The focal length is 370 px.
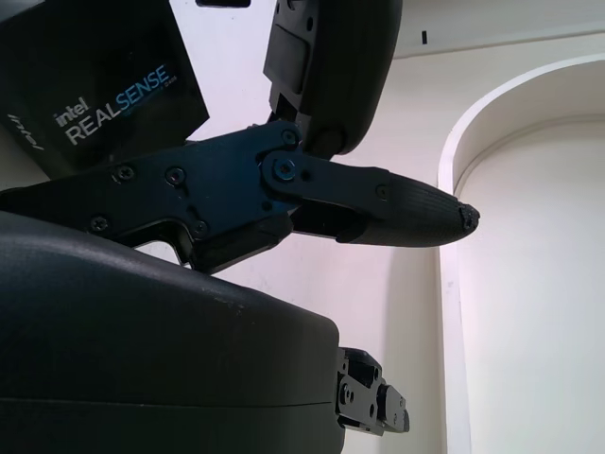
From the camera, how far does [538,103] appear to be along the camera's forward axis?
2.435 ft

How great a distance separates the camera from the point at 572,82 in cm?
70.8

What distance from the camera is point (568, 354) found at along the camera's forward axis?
0.525m

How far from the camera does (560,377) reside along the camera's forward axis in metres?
0.511

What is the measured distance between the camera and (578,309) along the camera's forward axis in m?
0.558

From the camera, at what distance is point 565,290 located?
57.9 centimetres

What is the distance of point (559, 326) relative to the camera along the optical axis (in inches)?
21.61

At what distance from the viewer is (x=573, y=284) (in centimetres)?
58.2

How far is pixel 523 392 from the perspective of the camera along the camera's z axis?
0.511 meters
